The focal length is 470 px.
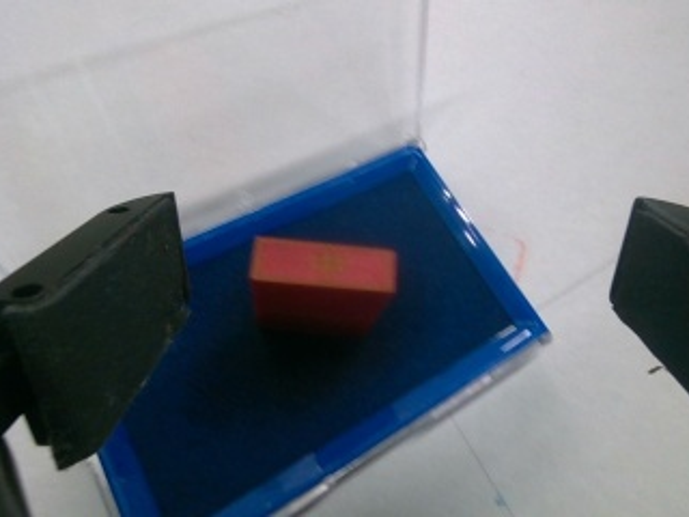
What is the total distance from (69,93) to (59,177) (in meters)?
0.038

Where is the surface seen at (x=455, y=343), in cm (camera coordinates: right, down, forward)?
(3.5, 2.7, 14.7)

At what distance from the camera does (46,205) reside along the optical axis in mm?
164

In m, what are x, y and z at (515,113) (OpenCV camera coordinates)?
(0.078, -0.066, 0.209)

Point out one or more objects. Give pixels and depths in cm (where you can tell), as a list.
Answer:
- clear plastic lid (237, 110)
- shallow blue tray (472, 253): 16.0 cm
- small red block (324, 287): 10.6 cm

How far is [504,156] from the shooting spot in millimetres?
198

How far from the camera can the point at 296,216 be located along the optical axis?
157 mm

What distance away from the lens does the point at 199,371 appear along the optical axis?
13.6cm

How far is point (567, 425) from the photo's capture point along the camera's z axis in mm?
155

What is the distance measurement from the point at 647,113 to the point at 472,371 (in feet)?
0.554

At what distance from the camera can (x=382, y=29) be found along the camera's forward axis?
218 mm

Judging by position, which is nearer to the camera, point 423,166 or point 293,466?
point 293,466

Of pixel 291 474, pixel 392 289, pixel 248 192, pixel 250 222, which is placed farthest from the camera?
pixel 248 192

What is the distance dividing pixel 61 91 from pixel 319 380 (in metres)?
0.149

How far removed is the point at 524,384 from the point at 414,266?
57mm

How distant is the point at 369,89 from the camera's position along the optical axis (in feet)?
0.666

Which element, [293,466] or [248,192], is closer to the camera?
[293,466]

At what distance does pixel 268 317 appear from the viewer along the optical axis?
13.1 cm
